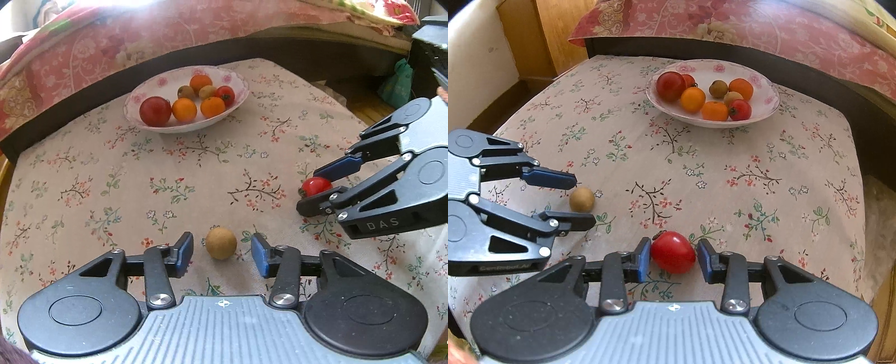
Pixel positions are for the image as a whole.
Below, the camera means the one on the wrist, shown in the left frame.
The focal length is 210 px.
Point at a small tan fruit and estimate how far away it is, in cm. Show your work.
Position in the image: (221, 243)
Endpoints: (211, 228), (230, 257)
Size in pixels = √((230 - 211)² + (257 - 228)²) = 35 px
Physical size ≈ 2.6 cm
Depth = focal length · physical size / size in pixels = 210 · 2.6 / 35 = 15.6 cm
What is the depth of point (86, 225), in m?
0.19
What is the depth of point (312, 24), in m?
0.39
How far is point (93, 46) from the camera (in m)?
0.26
